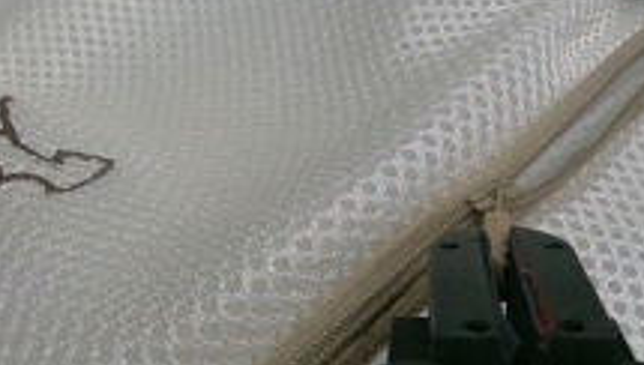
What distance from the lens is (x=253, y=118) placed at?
219 millimetres

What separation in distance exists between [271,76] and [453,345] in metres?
0.17

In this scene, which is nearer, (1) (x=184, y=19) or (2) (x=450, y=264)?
(2) (x=450, y=264)

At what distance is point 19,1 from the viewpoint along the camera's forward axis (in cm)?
26.9

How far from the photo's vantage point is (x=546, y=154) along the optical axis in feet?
0.52

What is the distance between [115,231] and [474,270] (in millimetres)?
128

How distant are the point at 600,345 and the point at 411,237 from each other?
57 mm

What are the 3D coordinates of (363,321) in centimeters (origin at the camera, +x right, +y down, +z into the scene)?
(0.7, 2.4, 11.2)

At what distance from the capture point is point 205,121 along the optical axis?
0.733 ft

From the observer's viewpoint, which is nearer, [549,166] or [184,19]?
[549,166]

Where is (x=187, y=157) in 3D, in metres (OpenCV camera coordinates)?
(-0.041, -0.007, 0.214)

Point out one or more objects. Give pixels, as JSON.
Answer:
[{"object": "zip", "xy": [576, 115]}]

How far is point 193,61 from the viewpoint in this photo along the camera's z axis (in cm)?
23.8

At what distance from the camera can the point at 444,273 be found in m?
0.09

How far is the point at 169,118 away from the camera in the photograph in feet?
0.74

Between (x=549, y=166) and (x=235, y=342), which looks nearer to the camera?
(x=235, y=342)

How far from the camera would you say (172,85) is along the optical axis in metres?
0.23

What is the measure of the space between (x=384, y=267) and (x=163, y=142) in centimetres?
12.3
